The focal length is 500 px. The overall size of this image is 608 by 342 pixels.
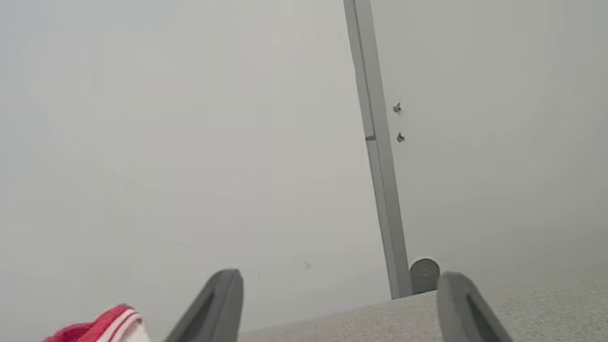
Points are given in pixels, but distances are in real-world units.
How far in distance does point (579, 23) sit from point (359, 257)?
0.411m

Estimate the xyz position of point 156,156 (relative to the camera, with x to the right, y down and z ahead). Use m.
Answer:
(-0.169, -0.015, 0.583)

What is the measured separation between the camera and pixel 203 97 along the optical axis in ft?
1.871

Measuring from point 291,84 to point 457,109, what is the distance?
226 millimetres

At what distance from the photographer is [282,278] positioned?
635 mm

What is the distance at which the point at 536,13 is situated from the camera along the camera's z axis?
0.618m

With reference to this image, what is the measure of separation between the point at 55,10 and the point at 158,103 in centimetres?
13.6

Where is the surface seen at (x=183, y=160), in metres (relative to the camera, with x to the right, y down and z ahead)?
(-0.139, -0.010, 0.586)

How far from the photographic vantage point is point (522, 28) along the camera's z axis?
2.043 ft

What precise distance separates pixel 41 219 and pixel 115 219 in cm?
8.3

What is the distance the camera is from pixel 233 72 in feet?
1.858

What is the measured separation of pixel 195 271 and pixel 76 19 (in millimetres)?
313

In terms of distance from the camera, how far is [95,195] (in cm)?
58.9

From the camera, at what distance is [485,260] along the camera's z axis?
0.707 m

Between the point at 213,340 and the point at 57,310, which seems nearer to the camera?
the point at 213,340

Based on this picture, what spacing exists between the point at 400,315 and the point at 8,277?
0.487m

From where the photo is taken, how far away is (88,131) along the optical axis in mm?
569

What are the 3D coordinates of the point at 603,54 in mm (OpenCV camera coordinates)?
(392, -152, 635)

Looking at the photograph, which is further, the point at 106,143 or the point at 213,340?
the point at 106,143

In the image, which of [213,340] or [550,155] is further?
[550,155]

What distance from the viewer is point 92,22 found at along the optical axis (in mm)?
541
